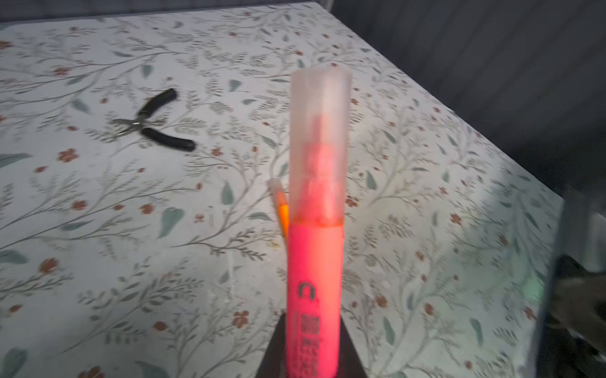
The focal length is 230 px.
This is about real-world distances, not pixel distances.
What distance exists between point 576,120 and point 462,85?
0.663ft

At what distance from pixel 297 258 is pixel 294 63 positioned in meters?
0.452

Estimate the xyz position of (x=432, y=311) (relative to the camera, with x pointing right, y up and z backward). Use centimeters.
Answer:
(14.3, -12.6, -24.7)

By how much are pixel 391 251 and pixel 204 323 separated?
210 mm

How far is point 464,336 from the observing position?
240 mm

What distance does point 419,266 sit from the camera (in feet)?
0.894

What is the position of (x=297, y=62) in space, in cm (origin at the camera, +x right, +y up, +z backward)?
(-0.9, 22.7, -44.7)

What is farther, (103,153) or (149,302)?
(103,153)

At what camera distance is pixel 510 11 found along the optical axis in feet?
1.372

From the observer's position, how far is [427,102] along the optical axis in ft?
1.598

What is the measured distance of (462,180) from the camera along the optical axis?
0.378 meters

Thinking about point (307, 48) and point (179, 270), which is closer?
point (179, 270)

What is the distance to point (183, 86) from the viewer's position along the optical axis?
337 millimetres

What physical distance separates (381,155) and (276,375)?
34.3 cm

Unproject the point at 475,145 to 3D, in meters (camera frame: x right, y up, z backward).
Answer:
(0.341, 0.080, -0.446)

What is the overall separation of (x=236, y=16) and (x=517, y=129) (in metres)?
0.626

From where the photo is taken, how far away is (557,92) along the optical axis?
0.413 meters

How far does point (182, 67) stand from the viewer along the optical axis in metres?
0.358

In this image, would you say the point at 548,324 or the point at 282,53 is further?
the point at 282,53

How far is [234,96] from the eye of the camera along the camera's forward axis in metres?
0.352

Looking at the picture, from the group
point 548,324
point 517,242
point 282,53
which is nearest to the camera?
point 548,324

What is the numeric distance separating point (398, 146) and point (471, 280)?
209mm

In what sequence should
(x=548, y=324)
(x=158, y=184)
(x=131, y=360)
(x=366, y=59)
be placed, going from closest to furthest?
1. (x=131, y=360)
2. (x=158, y=184)
3. (x=548, y=324)
4. (x=366, y=59)
